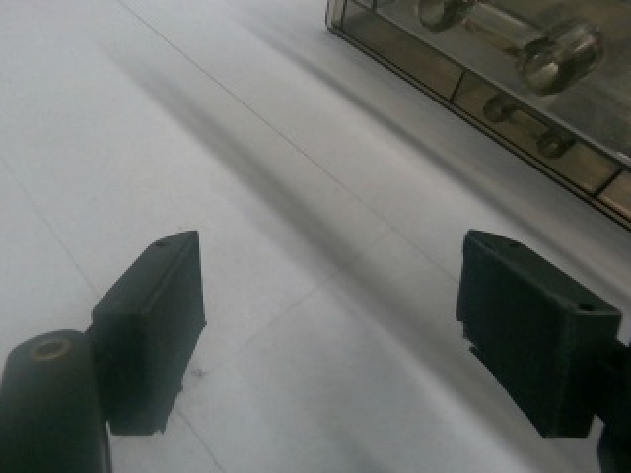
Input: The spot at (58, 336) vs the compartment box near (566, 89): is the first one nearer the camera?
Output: Yes.
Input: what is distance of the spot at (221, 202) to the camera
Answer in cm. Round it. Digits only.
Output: 15
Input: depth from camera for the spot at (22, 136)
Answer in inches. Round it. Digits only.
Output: 6
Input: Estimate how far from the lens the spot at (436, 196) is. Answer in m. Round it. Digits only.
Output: 0.17
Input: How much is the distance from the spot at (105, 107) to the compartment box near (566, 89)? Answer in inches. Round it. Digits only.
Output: 7
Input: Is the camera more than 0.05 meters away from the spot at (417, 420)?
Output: Yes.
